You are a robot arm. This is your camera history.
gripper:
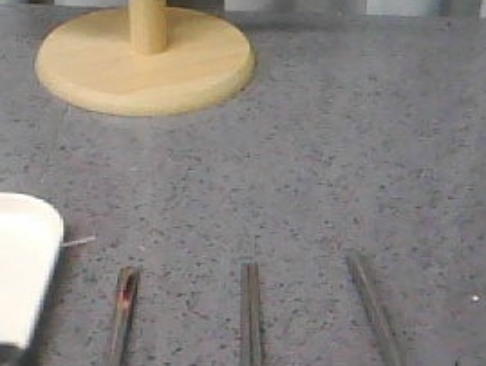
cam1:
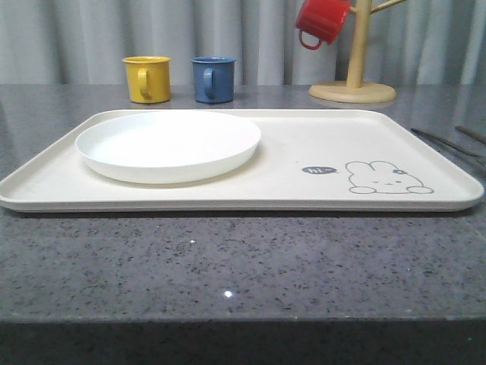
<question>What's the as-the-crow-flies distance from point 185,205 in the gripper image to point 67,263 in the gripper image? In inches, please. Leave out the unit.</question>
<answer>3</answer>
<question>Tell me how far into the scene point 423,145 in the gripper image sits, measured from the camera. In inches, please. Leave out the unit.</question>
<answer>21</answer>
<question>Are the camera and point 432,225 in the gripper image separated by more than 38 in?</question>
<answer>no</answer>
